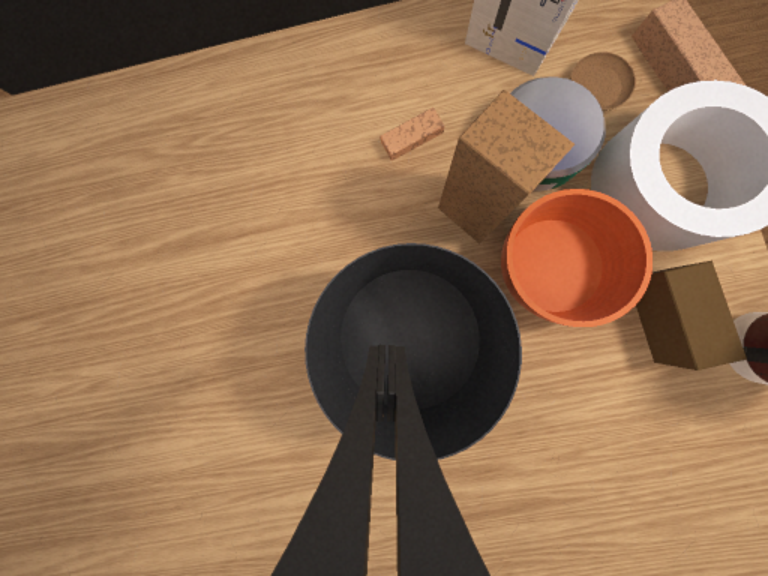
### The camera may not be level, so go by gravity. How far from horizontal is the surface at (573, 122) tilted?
~0 deg

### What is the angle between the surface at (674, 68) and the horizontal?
~90 deg

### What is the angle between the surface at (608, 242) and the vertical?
~16 deg

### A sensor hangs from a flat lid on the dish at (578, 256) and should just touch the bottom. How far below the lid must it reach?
~3.8 centimetres

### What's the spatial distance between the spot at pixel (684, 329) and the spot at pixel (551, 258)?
~9.9 centimetres

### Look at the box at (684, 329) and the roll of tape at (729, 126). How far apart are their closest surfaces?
~1.5 centimetres

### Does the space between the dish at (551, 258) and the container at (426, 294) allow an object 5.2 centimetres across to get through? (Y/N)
N

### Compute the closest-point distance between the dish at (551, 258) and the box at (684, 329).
~1.0 centimetres

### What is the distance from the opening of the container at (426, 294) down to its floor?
~9.1 centimetres

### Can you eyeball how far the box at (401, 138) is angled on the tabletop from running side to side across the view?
~28 deg

